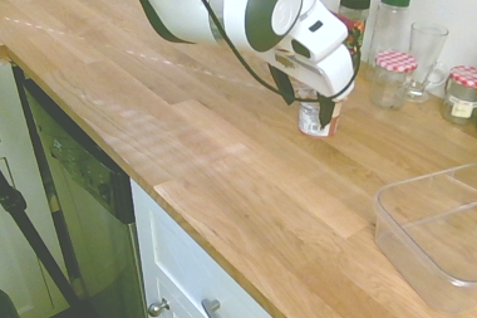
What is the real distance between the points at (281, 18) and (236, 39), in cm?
5.6
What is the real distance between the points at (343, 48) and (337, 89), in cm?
5.5
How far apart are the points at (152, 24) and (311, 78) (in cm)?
22.9
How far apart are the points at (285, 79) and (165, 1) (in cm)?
28.2
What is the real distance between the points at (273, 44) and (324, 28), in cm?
10.6
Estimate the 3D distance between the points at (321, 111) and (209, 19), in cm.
26.8
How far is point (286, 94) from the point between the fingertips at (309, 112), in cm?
4.8
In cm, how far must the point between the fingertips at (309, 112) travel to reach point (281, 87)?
6.2
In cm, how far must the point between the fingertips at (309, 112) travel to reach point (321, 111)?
6.6
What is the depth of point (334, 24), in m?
0.643
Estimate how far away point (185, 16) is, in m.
0.559
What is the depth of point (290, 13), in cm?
56.5
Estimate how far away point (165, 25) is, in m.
0.583
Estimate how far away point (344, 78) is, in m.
0.673
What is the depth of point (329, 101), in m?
0.748
